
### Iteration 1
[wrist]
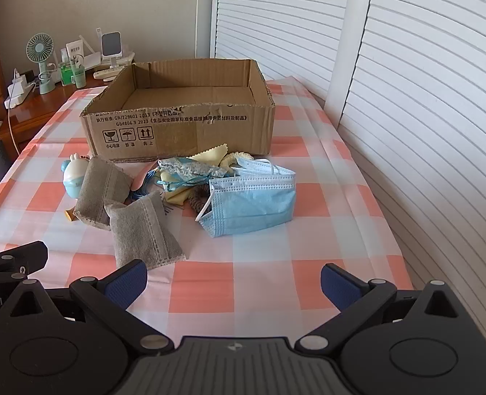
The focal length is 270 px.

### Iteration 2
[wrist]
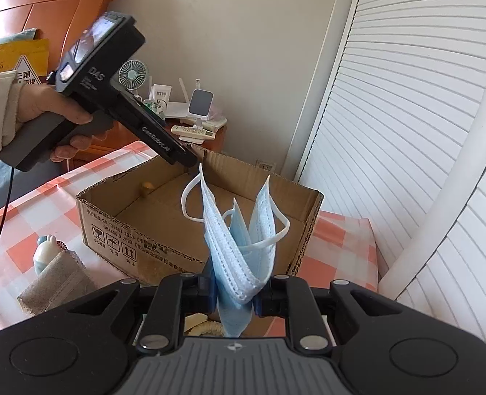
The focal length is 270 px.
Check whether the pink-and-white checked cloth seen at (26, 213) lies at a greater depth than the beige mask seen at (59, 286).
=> yes
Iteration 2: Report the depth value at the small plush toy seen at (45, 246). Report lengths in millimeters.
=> 235 mm
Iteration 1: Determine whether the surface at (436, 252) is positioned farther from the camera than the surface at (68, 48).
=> no
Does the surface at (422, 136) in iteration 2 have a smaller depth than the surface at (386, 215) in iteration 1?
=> yes
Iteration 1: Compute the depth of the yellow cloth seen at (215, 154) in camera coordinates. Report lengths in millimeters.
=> 335 mm
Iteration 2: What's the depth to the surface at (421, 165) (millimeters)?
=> 392 mm
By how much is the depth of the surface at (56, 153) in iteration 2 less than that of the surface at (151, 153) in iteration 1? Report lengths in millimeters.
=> 123 mm
